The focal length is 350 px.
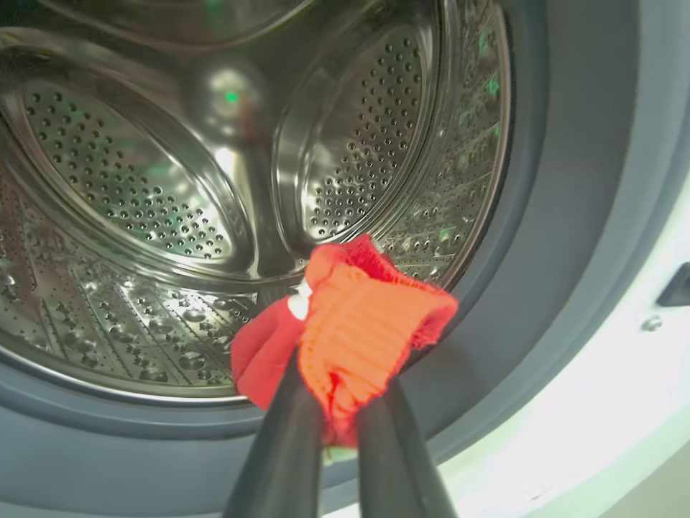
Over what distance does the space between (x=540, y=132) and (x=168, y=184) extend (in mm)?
443

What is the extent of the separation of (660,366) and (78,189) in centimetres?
57.6

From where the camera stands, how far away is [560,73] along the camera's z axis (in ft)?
0.366

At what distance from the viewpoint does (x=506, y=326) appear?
16.0cm

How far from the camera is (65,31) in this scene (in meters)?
0.347

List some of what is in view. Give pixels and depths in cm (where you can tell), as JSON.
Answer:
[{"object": "red garment", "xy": [357, 324]}, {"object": "drum", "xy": [115, 180], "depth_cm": 43.5}]

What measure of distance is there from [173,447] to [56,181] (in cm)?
38.3

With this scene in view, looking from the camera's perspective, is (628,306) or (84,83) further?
(84,83)

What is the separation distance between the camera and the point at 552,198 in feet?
0.436

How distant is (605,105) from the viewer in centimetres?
10.4

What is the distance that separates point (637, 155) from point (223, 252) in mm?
490

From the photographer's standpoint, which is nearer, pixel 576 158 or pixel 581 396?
pixel 576 158

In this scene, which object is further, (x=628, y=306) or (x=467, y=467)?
(x=467, y=467)

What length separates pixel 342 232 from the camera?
0.493m

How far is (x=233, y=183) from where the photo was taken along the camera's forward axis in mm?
467

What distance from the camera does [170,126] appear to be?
0.417 metres

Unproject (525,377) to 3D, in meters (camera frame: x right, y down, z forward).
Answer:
(0.085, 0.056, 0.162)

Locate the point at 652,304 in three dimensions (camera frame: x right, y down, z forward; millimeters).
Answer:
(142, 21, 158)
